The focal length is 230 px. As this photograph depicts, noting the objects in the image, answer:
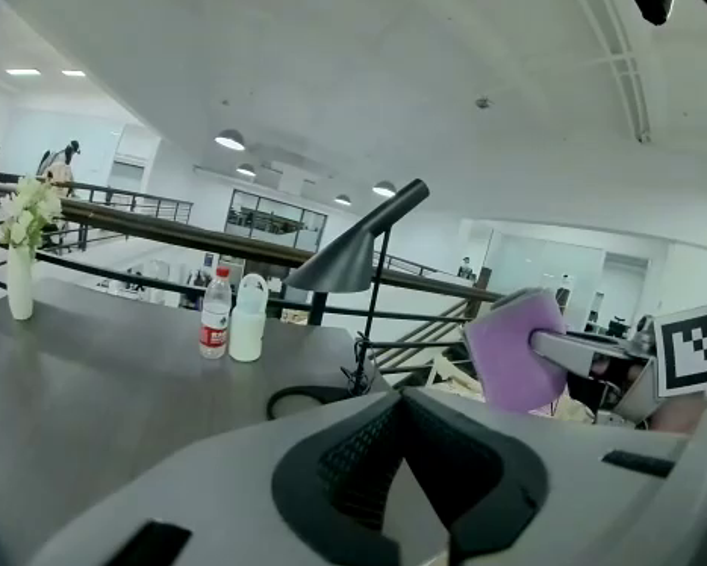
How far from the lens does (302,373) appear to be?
0.585m

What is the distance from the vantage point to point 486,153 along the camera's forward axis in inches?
121.97

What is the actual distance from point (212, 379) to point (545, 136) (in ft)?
13.859

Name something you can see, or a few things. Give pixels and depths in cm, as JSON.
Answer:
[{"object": "lamp", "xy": [361, 251], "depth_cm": 38.1}, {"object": "cloth", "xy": [512, 351], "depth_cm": 20.5}]

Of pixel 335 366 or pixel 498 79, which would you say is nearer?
pixel 335 366

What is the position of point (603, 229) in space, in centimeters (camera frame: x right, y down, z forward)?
(281.1, -61.1, 159.3)

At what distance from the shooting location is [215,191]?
5.901 m

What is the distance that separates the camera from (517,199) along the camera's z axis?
2.630 metres

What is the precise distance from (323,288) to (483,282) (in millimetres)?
3690

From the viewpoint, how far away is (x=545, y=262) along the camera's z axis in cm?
343.5

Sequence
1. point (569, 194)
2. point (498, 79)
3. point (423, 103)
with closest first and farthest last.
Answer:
point (498, 79), point (569, 194), point (423, 103)

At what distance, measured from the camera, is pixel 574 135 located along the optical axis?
184.2 centimetres

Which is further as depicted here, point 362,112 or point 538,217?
point 362,112

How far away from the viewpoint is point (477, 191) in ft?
10.719

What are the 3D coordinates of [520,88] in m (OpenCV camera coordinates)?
(1.840, -2.344, 1.686)

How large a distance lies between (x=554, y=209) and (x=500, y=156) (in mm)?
1378

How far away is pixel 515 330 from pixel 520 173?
12.114 ft

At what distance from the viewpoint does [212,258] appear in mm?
5909
